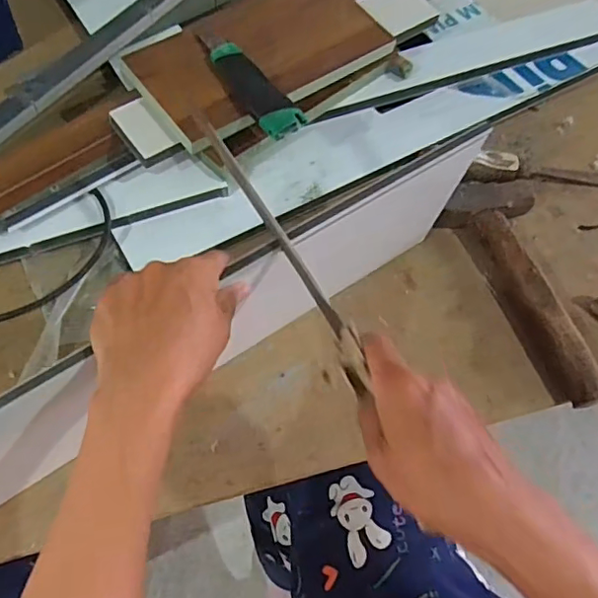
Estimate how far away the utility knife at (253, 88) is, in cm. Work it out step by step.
Opposite edges: (200, 37), (293, 132)
Actual size across the view: about 13.1 cm
Size in the image = sqrt((293 - 200)^2 + (132 - 37)^2) = 133 px
Focal length: about 560 px
Distance from the camera = focal length * actual size / size in the image = 560 * 13.1 / 133 = 55.2 cm
